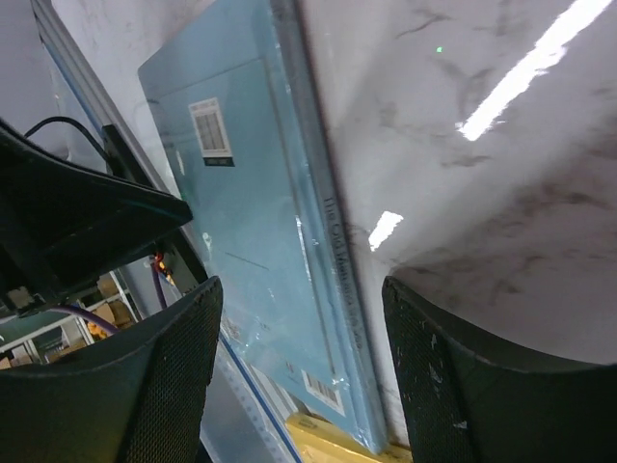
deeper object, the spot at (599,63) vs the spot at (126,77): the spot at (126,77)
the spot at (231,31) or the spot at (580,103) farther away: the spot at (231,31)
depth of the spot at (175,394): 3.7 inches
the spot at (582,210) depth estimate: 3.5 inches
